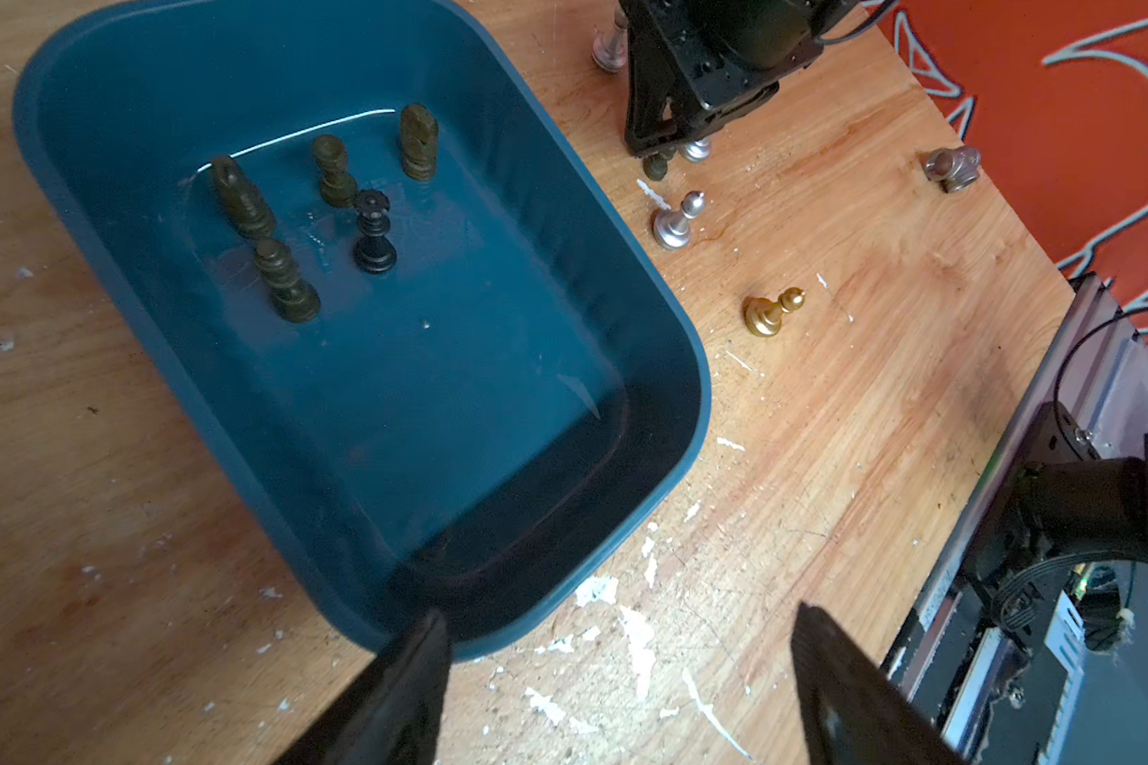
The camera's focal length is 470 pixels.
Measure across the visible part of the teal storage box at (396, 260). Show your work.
Physical size ≈ 16.6 cm
Edge pixels: (182, 407), (568, 143)
Size in the image = √((568 - 182)² + (407 - 143)²) = 468 px
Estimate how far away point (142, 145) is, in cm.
18.8
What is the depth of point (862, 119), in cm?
42.6
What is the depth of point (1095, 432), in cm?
42.1
